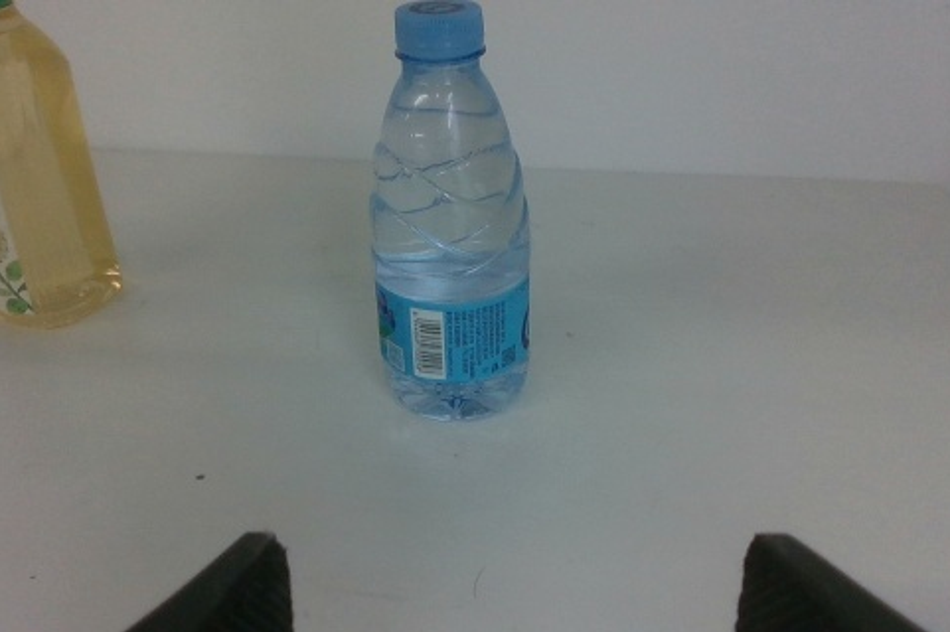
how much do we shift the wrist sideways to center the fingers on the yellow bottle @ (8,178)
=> About 22.0 centimeters left.
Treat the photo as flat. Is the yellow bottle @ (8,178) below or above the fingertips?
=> In the photo, the yellow bottle @ (8,178) is above the fingertips.
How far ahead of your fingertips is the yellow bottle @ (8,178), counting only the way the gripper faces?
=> That'd be 31.6 centimeters.
